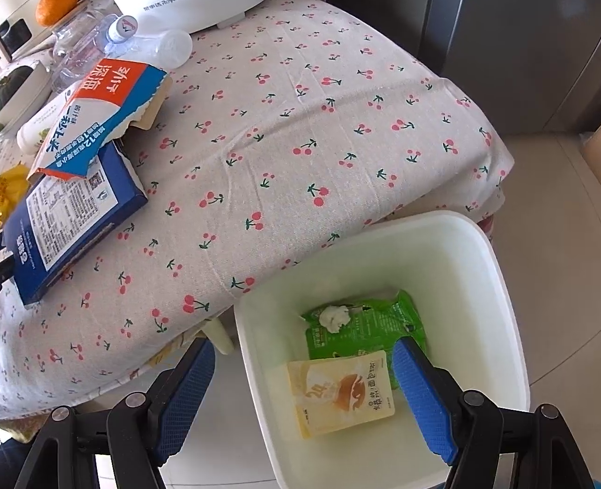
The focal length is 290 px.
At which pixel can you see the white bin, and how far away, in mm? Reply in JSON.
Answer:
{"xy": [509, 311], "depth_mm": 189}

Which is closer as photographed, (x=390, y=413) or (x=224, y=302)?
(x=224, y=302)

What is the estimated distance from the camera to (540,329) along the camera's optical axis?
400mm

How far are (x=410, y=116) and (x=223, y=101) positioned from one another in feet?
0.53

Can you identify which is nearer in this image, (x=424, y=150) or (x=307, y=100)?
(x=424, y=150)

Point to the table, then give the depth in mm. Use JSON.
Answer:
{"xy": [303, 132], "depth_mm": 202}

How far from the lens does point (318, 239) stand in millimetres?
177

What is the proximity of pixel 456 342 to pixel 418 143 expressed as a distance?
226 mm

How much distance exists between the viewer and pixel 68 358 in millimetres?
164

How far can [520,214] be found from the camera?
0.48 metres

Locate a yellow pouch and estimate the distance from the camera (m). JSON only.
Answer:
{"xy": [340, 390], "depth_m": 0.312}

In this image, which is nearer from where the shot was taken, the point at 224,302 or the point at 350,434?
the point at 224,302

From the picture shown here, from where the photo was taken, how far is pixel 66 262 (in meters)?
0.18

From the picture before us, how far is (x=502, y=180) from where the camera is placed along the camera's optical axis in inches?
8.14

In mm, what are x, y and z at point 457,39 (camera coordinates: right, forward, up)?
(210, 278, 286)

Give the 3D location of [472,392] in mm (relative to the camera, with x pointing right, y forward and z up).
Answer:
(53, 68, -45)

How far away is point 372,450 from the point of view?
244 mm

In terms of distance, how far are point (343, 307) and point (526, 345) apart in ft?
1.23

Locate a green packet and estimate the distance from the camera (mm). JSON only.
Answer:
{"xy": [368, 325], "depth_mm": 402}

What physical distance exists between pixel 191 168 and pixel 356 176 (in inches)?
4.83

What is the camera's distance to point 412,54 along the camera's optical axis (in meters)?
0.39
